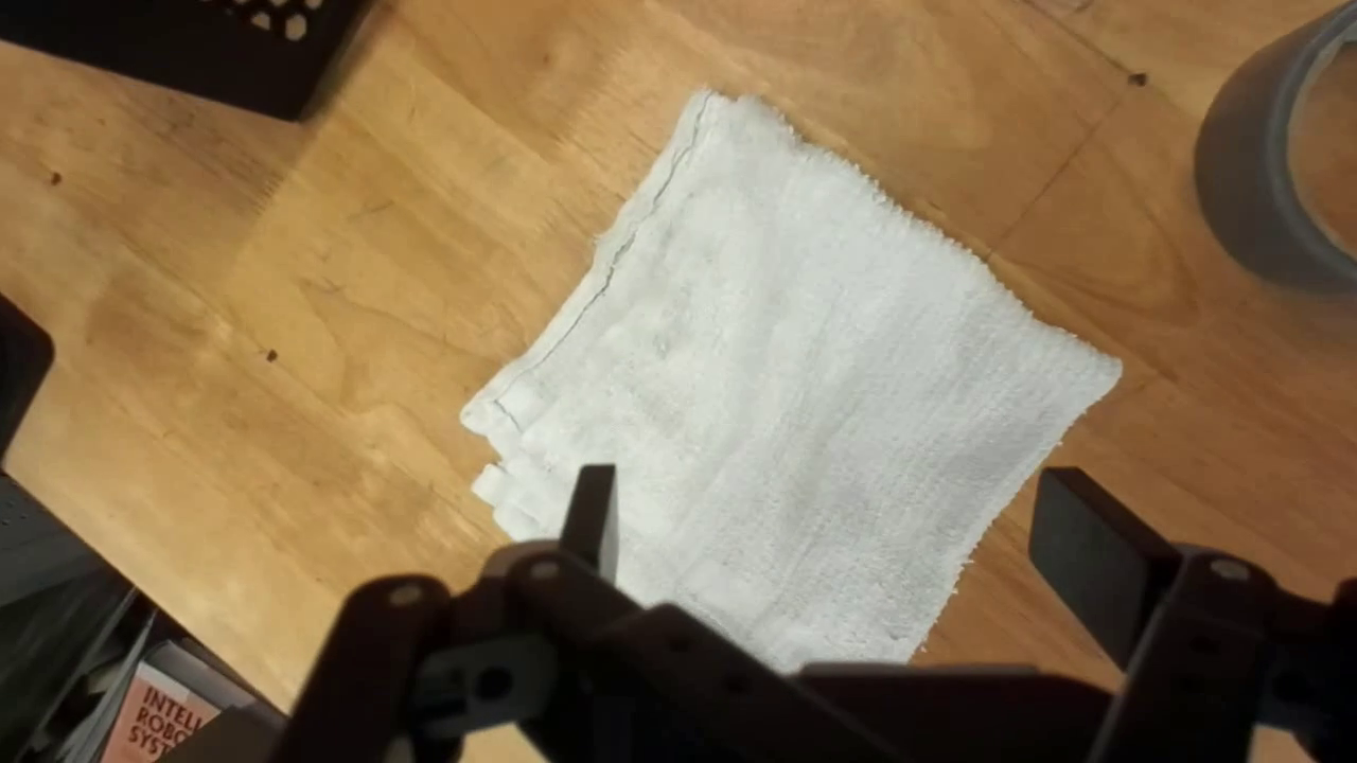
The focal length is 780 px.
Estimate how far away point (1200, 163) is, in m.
0.28
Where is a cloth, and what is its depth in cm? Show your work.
Position in the image: (789, 358)
Opposite edges: (584, 279), (966, 559)
Span in pixels = √((966 - 584)² + (559 - 279)²) = 474 px
Physical span ≈ 19.1 cm
Depth = focal length × physical span / span in pixels = 780 × 19.1 / 474 = 31.4 cm
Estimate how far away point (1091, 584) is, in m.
0.14
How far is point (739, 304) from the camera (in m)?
0.31
